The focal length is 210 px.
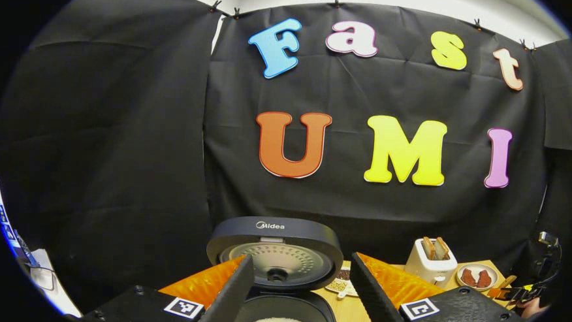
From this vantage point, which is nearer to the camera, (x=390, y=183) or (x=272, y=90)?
(x=390, y=183)

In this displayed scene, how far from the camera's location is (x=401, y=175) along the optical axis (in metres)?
0.742

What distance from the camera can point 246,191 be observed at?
3.027 ft

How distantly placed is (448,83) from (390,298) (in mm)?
969

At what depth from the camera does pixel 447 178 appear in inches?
26.26

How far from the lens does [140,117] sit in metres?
0.647

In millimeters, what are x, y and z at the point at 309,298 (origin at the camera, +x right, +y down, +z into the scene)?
(40, 327, 348)

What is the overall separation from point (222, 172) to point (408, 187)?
828 millimetres

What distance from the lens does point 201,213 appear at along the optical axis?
929 mm

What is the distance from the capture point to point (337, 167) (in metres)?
0.817

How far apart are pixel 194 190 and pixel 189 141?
254mm

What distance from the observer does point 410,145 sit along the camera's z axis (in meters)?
0.724

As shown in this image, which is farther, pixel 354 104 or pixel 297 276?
pixel 354 104

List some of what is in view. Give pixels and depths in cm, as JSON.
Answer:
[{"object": "rice cooker", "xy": [279, 296], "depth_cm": 35.4}]

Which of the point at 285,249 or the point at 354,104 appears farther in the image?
the point at 354,104

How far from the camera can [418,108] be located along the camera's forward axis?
0.701 metres

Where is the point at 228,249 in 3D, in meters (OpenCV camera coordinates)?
(-0.092, 0.151, 0.286)

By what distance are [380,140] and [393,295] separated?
77.6 cm
